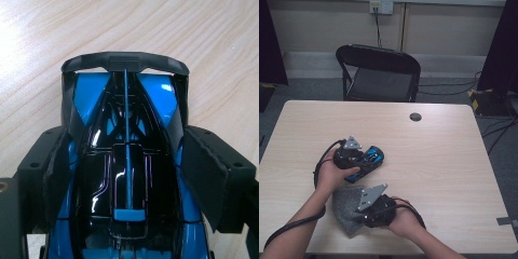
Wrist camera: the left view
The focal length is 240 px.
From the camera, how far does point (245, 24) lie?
0.710 feet

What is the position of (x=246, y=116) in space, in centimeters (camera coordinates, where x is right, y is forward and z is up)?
(7.6, 16.1, 0.8)

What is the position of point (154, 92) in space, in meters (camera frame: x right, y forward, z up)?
(0.011, 0.109, 0.017)

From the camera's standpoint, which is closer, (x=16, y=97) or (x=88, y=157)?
(x=88, y=157)

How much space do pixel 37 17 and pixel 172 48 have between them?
117mm

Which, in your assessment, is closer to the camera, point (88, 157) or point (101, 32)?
point (88, 157)

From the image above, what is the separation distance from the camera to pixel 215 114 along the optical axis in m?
0.160

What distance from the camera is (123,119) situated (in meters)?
0.098

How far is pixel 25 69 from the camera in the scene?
0.531 feet

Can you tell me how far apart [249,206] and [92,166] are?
0.169ft

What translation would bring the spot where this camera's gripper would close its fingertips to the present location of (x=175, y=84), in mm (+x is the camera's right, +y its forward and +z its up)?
(25, 1, 29)

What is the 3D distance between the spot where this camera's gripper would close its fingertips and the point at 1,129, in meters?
0.078

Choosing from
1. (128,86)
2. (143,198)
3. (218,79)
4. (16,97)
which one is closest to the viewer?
(143,198)

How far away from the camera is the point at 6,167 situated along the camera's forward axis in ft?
0.404

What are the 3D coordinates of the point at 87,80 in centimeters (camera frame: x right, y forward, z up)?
(-2.0, 10.9, 2.3)

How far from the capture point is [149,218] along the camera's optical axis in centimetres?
8.1

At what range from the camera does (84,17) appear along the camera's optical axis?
19.9 centimetres

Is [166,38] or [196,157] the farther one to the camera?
[166,38]

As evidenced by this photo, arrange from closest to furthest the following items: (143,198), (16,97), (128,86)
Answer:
1. (143,198)
2. (128,86)
3. (16,97)

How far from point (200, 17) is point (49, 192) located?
208 mm

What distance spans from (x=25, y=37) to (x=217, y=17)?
0.550ft

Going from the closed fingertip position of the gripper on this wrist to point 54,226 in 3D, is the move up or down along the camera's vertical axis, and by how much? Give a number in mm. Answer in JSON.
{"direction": "down", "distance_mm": 26}

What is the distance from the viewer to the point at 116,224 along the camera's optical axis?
0.078m

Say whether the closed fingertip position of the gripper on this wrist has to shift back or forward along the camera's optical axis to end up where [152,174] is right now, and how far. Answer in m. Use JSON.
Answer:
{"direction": "back", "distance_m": 0.025}

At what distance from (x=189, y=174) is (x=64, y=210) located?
4.7 cm

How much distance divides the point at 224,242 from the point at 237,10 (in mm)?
204

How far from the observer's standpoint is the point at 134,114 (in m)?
0.101
